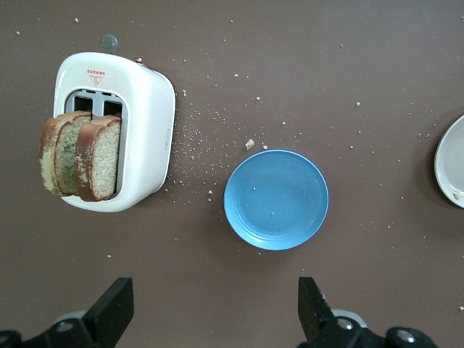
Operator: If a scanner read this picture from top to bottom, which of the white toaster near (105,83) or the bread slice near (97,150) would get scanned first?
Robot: the white toaster
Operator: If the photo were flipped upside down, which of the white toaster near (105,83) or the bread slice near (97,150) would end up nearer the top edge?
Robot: the bread slice
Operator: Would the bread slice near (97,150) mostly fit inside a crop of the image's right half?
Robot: no
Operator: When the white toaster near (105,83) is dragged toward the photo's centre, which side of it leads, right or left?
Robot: right
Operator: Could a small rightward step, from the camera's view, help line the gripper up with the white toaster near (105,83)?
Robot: no
